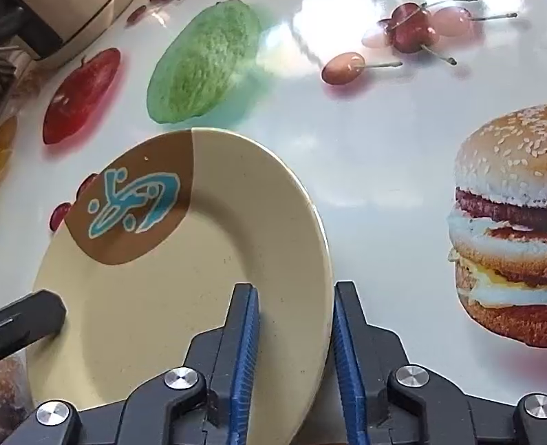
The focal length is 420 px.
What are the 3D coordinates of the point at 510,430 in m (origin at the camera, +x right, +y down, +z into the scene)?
(0.045, 0.041, 0.065)

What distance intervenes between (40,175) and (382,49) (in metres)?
0.229

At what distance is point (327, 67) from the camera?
6.80 inches

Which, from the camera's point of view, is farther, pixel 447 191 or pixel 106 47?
pixel 106 47

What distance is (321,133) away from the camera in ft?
0.525

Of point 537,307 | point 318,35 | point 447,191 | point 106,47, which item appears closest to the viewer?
point 537,307

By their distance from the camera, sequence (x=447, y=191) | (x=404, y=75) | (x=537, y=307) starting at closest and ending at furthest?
(x=537, y=307) < (x=447, y=191) < (x=404, y=75)

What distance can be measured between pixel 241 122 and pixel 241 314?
4.02 inches

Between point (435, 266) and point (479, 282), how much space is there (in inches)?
0.57

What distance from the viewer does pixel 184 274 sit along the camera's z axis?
0.508 feet

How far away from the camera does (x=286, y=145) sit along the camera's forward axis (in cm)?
16.6

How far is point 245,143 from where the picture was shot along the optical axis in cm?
14.7

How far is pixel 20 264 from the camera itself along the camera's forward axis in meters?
0.230

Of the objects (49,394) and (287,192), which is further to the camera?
(49,394)

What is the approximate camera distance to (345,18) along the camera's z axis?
0.180 m

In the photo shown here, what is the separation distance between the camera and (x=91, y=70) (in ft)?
0.927

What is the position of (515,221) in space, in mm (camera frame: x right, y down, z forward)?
(73, 1, 114)

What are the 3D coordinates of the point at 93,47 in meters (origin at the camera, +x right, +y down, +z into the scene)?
(-0.148, -0.139, 0.301)

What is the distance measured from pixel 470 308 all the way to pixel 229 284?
0.078 metres

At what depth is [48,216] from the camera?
23.1 centimetres

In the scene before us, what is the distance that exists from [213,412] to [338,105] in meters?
0.126

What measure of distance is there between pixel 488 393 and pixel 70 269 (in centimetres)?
17.4

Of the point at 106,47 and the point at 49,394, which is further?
the point at 106,47
